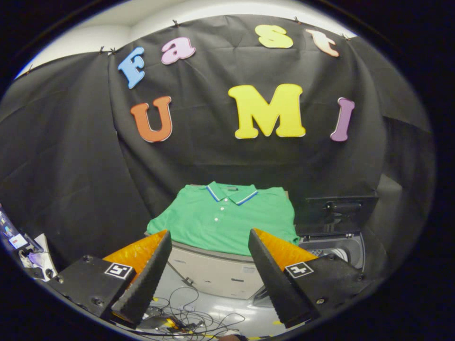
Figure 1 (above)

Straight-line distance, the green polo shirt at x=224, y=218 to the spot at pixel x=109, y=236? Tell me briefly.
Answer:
About 100.1 cm apart.
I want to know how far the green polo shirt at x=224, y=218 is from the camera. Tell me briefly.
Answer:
Roughly 38.5 cm.
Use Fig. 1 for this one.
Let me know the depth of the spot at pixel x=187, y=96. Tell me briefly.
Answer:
Somewhere near 71.7 cm.
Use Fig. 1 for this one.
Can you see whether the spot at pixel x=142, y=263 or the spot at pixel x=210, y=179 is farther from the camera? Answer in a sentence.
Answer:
The farther one is the spot at pixel x=210, y=179.
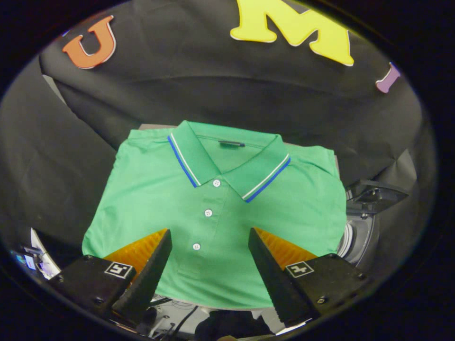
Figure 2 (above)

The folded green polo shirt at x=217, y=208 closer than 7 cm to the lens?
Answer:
no
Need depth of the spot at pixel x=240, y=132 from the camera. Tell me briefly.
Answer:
Around 21.1 cm.
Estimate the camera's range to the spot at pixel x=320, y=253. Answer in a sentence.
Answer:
The depth is 13.4 cm.
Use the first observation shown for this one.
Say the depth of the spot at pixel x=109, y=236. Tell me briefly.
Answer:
Looks like 75.4 cm.
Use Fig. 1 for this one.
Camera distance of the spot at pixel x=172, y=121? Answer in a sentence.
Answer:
The spot at pixel x=172, y=121 sits about 79.9 cm away.
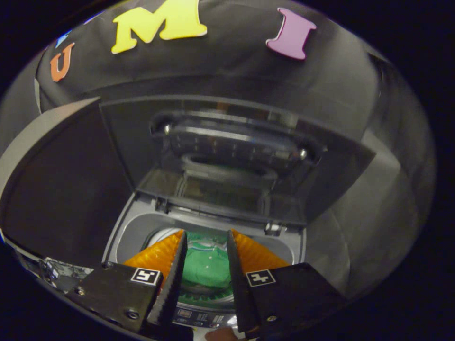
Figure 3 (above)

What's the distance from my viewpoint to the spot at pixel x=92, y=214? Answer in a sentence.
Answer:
The camera is 21.2 cm from the spot at pixel x=92, y=214.
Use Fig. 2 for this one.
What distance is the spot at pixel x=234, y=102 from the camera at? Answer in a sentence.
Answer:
It's about 54.4 cm away.
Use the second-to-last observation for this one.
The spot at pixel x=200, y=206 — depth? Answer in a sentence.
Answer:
The camera is 16.1 cm from the spot at pixel x=200, y=206.
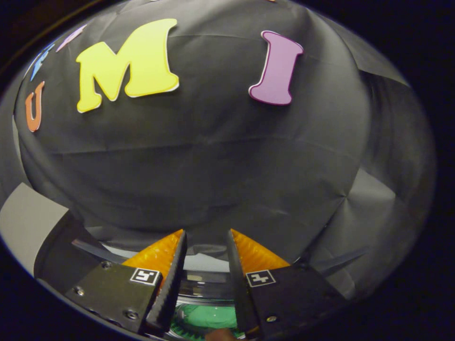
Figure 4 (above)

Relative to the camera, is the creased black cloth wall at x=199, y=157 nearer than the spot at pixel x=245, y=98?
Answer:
no
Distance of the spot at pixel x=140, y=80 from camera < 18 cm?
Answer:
no
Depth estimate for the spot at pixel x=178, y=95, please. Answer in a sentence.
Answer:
The camera is 34.3 cm from the spot at pixel x=178, y=95.
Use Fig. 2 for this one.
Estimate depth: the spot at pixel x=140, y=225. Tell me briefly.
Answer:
Roughly 14.4 cm from the viewpoint.
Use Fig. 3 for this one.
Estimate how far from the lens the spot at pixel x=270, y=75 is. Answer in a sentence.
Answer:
It's 41.5 cm away.
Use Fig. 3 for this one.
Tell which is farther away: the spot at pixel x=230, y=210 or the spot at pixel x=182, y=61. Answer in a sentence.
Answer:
That's the spot at pixel x=182, y=61.
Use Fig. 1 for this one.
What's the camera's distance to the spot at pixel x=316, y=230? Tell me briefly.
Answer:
Approximately 50.8 cm.
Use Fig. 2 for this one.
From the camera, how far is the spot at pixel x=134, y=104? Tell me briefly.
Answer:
Around 56.0 cm.
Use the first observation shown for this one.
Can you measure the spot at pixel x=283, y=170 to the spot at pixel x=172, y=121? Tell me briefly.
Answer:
roughly 71.8 cm
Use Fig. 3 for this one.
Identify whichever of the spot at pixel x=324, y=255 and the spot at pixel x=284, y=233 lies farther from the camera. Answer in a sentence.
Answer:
The spot at pixel x=324, y=255 is the farther one.
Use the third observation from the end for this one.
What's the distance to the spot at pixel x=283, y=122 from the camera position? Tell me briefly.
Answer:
Estimated at 63.2 cm.
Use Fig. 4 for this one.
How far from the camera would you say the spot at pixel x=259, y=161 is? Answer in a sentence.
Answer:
It's roughly 52.4 cm from the lens.
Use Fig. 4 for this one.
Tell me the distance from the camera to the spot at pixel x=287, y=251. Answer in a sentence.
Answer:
That's 66.2 cm.
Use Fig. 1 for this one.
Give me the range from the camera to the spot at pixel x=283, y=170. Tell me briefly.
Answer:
Somewhere near 84.1 cm.
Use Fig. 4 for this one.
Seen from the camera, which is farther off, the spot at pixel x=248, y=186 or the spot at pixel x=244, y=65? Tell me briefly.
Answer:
Farther: the spot at pixel x=248, y=186
